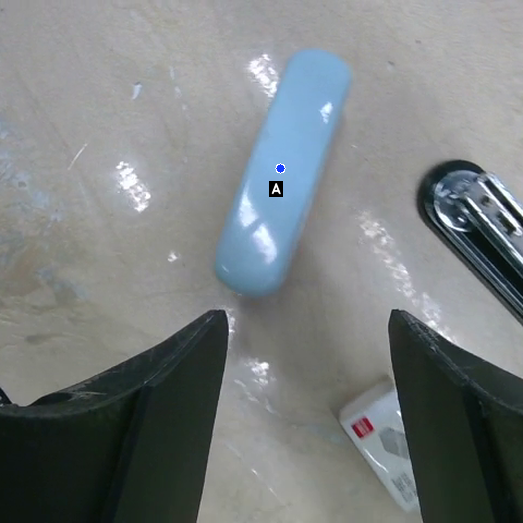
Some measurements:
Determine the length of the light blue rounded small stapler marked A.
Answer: 103 millimeters
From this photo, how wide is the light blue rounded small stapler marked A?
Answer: 28 millimeters
